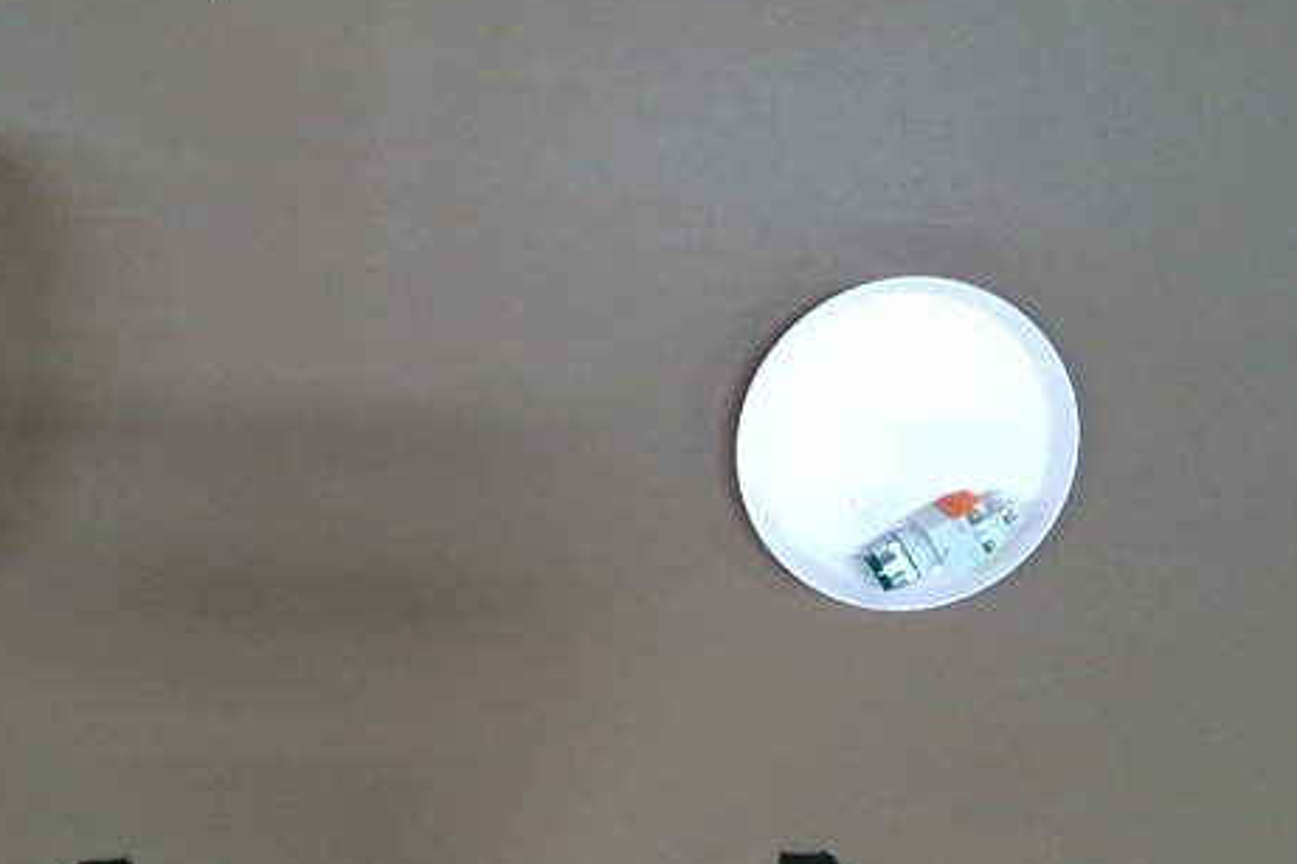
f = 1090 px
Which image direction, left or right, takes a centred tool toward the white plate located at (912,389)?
Right.

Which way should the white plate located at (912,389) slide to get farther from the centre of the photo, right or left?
Right.

